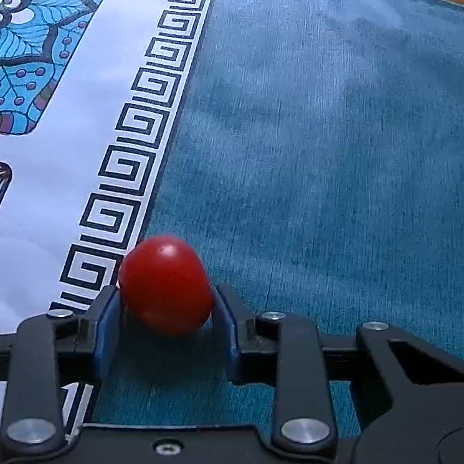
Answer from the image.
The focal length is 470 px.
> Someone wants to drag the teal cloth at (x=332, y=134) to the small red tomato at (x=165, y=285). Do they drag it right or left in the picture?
left
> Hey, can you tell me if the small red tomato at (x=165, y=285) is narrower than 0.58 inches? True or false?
False
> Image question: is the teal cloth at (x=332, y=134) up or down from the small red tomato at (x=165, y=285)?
up
